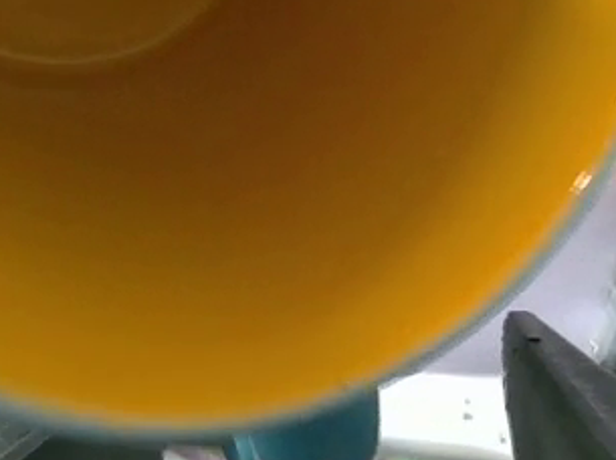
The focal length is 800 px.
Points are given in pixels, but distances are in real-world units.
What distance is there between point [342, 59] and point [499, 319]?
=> Approximately 750 millimeters
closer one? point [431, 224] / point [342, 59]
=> Point [431, 224]
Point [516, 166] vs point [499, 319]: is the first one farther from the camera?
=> No
